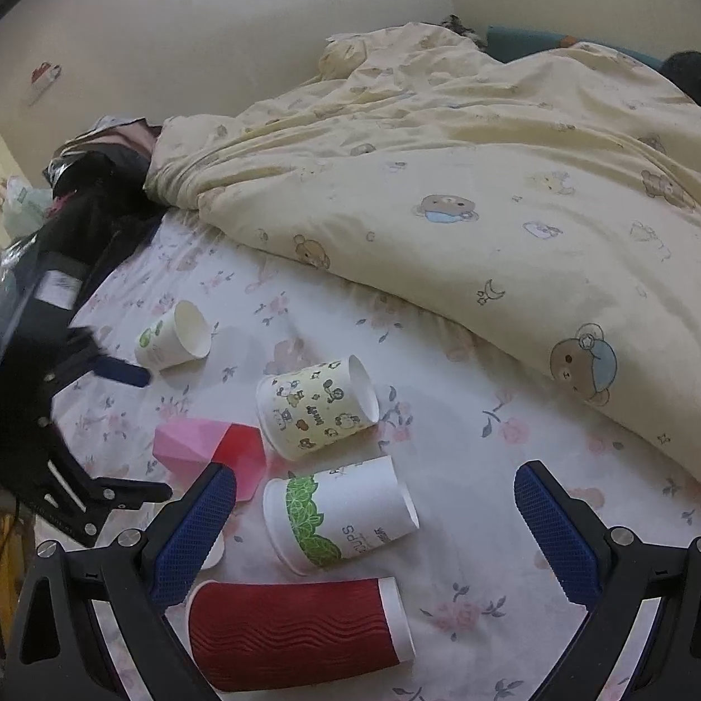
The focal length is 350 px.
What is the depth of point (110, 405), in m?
0.350
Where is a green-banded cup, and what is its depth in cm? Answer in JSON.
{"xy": [342, 513], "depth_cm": 18.1}
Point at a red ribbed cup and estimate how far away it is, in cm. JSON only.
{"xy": [300, 633], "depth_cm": 14.2}
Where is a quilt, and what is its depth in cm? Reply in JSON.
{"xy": [557, 220], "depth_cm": 24.2}
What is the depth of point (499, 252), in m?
0.234
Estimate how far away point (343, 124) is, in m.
0.508
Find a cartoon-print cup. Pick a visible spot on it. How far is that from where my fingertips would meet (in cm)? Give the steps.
Where the fingertips would meet: at (377, 462), depth: about 12.9 cm
Cartoon-print cup: at (316, 407), depth: about 22.4 cm
Ahead = object depth - fingertip depth = 22.4 - 12.9 = 9.5 cm
Right of the fingertips: about -3.9 cm
Down from the fingertips: about -1.0 cm
Straight-line distance = sqrt(ahead^2 + right^2 + down^2) = sqrt(9.5^2 + (-3.9)^2 + (-1.0)^2) = 10.3 cm
